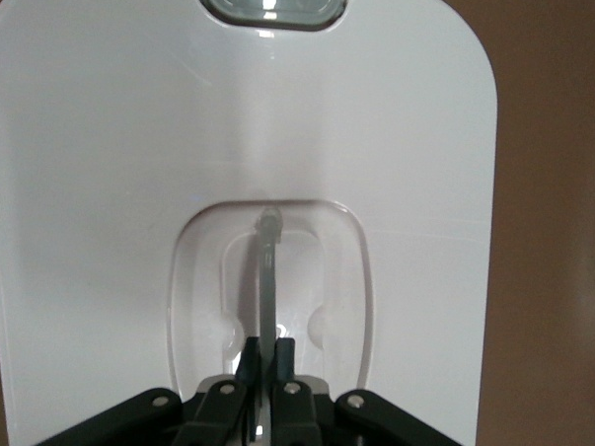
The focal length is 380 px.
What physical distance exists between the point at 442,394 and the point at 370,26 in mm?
184

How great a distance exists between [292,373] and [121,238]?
9.4 cm

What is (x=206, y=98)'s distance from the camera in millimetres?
166

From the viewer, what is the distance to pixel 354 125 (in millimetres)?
172

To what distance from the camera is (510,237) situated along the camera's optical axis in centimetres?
43.2

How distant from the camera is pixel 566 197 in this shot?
439 mm

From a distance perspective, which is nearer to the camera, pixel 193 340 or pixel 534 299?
pixel 193 340

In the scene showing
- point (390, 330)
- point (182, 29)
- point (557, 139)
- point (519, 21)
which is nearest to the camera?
point (182, 29)

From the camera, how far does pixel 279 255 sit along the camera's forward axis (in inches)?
6.85

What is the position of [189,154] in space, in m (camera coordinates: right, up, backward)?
(-0.046, 0.030, -0.165)

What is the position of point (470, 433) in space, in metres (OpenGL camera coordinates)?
(0.095, -0.116, -0.208)

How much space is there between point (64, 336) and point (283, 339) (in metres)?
0.105

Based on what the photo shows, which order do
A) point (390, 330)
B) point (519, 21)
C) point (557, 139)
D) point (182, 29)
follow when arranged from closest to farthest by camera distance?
point (182, 29) → point (390, 330) → point (519, 21) → point (557, 139)

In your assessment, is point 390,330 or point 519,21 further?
point 519,21

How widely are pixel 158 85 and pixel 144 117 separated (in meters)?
0.016

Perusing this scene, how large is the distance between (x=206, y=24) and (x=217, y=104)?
0.107ft

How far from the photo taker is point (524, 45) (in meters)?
0.399

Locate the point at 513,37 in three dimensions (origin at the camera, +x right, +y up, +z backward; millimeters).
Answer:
(222, 190, -396)

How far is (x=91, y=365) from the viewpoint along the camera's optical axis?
17.6 cm

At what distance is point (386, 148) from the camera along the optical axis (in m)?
0.176

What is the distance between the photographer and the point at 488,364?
45.4cm

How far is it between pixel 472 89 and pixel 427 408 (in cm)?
16.1

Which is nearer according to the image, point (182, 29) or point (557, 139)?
point (182, 29)
